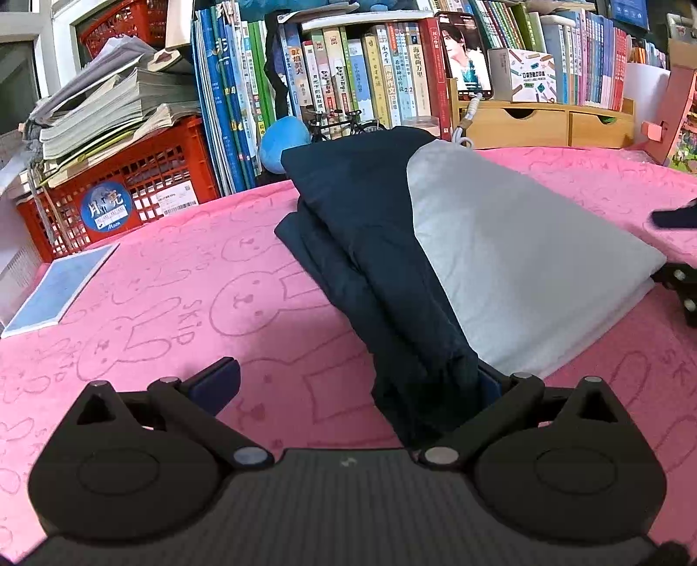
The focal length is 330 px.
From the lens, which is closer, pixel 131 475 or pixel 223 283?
pixel 131 475

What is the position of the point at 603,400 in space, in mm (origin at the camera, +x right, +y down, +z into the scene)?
(72, 33, 66)

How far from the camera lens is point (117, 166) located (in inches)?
13.76

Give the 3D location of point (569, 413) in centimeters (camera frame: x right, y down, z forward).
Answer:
(5.5, 3.2, 6.2)

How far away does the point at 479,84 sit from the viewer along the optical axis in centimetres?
42.5

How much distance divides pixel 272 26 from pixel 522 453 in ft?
1.622

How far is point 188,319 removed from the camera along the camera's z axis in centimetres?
21.9

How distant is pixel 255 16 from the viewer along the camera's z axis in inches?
12.83

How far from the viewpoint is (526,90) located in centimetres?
40.8

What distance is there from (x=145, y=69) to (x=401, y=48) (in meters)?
0.367

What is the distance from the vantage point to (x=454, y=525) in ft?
0.133

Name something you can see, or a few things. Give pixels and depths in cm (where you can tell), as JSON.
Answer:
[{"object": "navy-and-grey fabric garment", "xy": [436, 244]}, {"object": "pink bunny-print cloth", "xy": [165, 296], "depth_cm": 25.2}]

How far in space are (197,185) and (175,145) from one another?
0.065 metres

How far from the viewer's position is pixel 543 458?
2.00 inches

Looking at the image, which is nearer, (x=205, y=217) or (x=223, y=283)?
(x=223, y=283)

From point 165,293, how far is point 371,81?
411 mm

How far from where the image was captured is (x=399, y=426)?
125 millimetres

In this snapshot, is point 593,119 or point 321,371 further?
point 593,119
